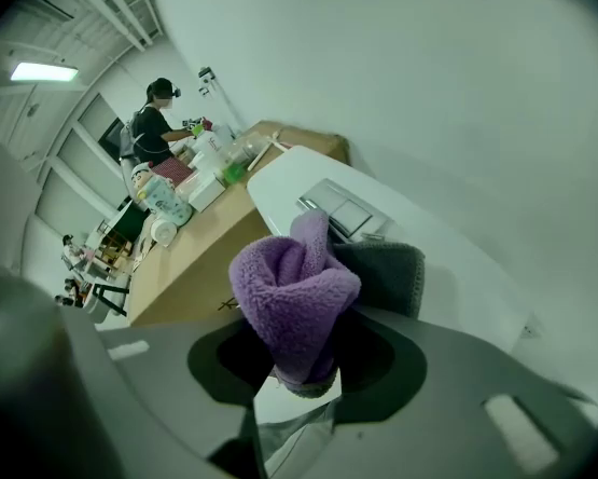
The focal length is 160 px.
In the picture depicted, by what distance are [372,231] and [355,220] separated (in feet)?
0.054

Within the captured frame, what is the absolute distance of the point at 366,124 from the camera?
10.01 inches

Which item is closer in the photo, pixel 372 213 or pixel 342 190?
pixel 372 213

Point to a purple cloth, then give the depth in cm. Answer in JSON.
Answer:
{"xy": [290, 292], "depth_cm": 6.5}

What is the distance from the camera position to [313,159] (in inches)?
8.72

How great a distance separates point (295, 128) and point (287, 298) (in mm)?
567

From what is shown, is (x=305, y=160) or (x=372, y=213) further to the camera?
(x=305, y=160)

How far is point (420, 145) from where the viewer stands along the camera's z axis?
191 millimetres

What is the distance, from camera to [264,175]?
0.252 metres

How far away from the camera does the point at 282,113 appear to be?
19.86 inches

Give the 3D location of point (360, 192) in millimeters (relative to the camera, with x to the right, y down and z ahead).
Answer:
(63, -48, 156)

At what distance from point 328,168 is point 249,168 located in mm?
345

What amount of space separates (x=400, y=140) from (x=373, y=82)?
108 millimetres

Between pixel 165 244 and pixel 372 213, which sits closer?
pixel 372 213

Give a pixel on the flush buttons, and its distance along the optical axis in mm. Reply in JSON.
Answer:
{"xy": [337, 210], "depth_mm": 138}

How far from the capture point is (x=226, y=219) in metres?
0.369

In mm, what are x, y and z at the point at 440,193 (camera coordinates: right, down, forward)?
(247, -76, 220)

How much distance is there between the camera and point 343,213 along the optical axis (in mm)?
135

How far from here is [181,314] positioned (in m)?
0.436
